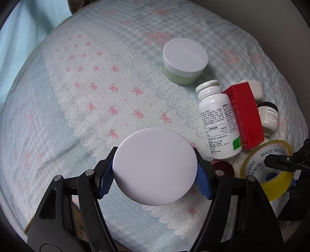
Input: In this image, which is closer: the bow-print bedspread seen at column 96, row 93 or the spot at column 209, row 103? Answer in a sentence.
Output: Of the bow-print bedspread seen at column 96, row 93 and the spot at column 209, row 103, nearest the camera position is the spot at column 209, row 103.
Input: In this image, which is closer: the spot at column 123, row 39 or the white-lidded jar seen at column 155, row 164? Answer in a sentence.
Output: Of the spot at column 123, row 39 and the white-lidded jar seen at column 155, row 164, nearest the camera position is the white-lidded jar seen at column 155, row 164.
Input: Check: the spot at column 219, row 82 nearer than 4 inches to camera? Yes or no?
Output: no
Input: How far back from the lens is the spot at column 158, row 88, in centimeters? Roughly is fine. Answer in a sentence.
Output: The range from the camera to the spot at column 158, row 88 is 18 centimeters.
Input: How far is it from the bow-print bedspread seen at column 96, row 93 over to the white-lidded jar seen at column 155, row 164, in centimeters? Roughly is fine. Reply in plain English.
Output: Straight-line distance, the bow-print bedspread seen at column 96, row 93 to the white-lidded jar seen at column 155, row 164: 16 centimeters.
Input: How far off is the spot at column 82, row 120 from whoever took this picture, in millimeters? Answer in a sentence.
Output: The spot at column 82, row 120 appears at a camera distance of 172 millimeters.
